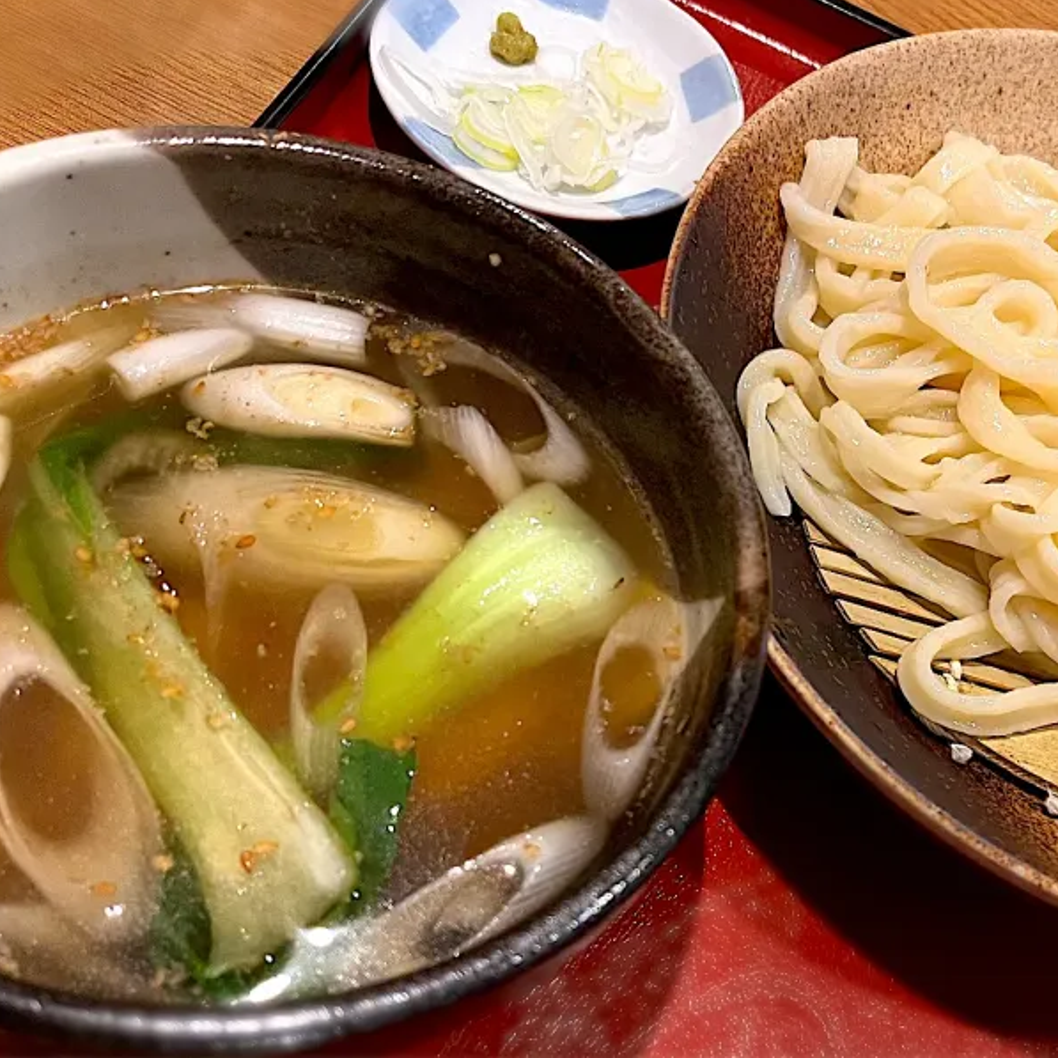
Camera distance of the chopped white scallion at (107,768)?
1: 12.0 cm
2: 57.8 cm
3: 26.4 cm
3
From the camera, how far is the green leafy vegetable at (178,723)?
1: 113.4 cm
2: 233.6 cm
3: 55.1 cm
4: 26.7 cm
4
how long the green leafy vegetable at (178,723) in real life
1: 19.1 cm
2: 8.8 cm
2
